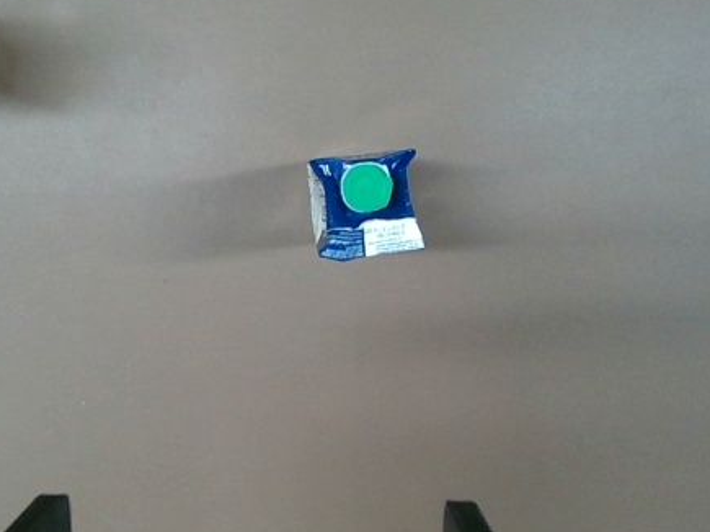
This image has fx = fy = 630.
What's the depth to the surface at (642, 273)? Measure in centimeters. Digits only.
65.2
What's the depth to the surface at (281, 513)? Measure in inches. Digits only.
25.9
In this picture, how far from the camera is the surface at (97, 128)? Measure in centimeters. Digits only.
58.2
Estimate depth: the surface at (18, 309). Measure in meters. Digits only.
0.601
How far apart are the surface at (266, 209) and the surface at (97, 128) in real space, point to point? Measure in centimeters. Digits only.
17.7
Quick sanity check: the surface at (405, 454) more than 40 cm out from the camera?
Yes
